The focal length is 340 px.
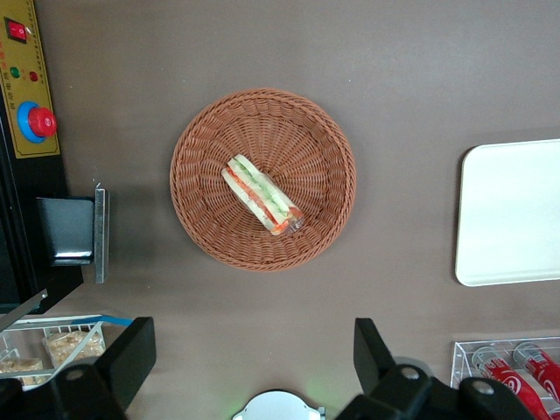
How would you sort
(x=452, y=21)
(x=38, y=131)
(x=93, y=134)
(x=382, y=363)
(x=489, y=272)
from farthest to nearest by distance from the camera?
1. (x=489, y=272)
2. (x=93, y=134)
3. (x=452, y=21)
4. (x=38, y=131)
5. (x=382, y=363)

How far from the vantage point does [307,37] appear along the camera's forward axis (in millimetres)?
530

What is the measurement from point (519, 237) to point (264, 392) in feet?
1.92

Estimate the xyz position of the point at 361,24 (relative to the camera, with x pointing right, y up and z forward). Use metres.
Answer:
(0.124, 0.296, 0.526)

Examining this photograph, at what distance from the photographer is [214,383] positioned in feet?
2.32

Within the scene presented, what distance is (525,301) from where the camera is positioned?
0.66 m

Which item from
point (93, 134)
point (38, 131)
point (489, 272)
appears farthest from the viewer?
point (489, 272)

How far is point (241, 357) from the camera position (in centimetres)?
68.9

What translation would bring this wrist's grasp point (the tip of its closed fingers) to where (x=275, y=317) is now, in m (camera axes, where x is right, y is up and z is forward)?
(-0.002, -0.149, 0.501)

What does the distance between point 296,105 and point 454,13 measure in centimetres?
29.0

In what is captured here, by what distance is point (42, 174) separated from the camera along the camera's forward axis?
1.684ft

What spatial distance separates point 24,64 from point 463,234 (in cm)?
74.9

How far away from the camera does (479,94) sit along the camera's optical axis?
0.56 m

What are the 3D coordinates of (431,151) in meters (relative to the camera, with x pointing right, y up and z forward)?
(0.256, 0.108, 0.580)

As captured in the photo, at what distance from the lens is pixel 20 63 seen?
1.527 feet

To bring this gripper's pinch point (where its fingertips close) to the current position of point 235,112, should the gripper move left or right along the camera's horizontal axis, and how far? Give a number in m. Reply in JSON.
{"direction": "left", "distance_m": 0.061}

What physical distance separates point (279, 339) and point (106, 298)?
346 millimetres

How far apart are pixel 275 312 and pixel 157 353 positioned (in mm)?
255

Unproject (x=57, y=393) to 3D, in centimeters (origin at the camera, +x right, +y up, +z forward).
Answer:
(-6.4, -5.1, 9.6)

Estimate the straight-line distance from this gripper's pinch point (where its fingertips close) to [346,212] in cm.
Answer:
40.7

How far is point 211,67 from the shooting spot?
0.54 m

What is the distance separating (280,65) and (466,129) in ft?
1.08

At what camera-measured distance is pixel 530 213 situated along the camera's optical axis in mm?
610

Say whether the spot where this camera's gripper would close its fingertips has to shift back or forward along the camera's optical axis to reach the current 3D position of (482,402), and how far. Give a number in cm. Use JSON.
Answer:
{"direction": "back", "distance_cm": 7.4}

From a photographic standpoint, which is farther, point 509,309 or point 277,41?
point 509,309

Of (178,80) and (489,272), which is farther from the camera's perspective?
(489,272)
